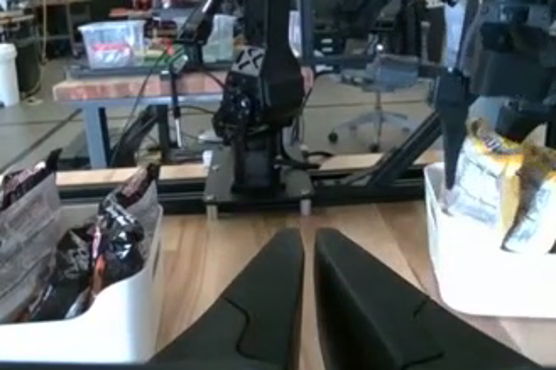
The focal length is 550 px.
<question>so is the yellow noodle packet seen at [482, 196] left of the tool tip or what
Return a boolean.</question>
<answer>False</answer>
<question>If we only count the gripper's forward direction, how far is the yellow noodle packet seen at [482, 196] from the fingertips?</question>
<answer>270 mm.</answer>
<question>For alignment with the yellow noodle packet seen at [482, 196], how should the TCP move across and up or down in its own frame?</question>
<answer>Right by 150 mm / down by 106 mm.</answer>
